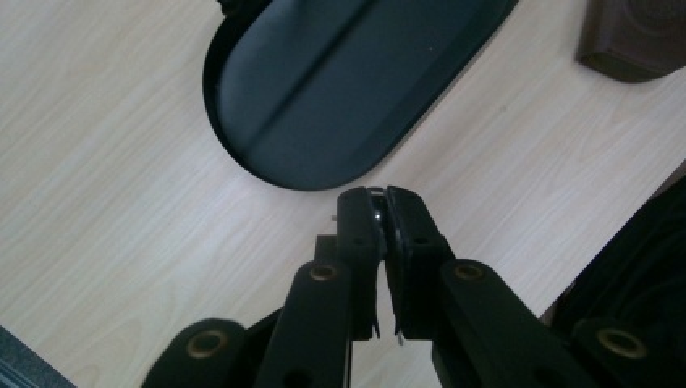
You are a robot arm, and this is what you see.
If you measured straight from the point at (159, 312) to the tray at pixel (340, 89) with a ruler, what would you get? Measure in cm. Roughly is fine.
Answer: 23 cm.
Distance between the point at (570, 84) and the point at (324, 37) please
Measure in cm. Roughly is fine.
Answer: 21 cm.
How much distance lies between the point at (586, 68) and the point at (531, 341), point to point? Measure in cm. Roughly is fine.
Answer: 33 cm.
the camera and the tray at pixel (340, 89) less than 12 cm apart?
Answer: Nope.
